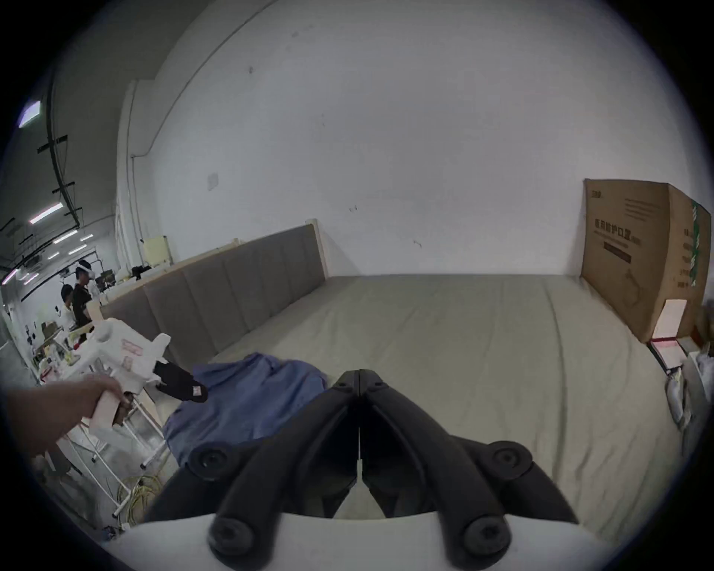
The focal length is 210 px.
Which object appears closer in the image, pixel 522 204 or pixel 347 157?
pixel 522 204

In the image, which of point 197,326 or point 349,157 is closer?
point 197,326

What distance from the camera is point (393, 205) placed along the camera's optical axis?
1.025m

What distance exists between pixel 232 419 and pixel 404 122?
4.300 ft

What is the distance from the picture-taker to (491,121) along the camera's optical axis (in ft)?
2.098

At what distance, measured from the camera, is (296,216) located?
1303 millimetres

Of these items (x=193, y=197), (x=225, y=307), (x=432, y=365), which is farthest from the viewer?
(x=193, y=197)

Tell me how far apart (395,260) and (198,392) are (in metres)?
1.049

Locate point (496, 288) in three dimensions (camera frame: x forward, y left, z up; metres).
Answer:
(0.772, -0.591, -0.012)

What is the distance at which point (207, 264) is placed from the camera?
2.107 feet

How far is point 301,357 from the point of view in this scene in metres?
0.599

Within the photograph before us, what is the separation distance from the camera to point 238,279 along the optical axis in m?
0.765

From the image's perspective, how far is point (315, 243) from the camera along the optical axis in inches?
48.65

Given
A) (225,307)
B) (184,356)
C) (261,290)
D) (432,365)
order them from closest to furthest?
(432,365)
(184,356)
(225,307)
(261,290)

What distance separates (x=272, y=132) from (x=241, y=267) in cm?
102.8

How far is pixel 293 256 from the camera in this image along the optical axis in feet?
3.497

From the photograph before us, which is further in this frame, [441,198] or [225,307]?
[441,198]

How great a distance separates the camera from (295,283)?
3.525 ft

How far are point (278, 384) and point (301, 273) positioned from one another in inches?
28.33

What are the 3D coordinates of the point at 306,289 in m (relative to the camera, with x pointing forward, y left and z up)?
(1.144, 0.280, -0.018)

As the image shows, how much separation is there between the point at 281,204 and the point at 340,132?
618 mm

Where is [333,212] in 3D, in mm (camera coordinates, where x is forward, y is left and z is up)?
(1185, 140, 432)

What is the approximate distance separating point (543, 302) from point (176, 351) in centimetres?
131.5
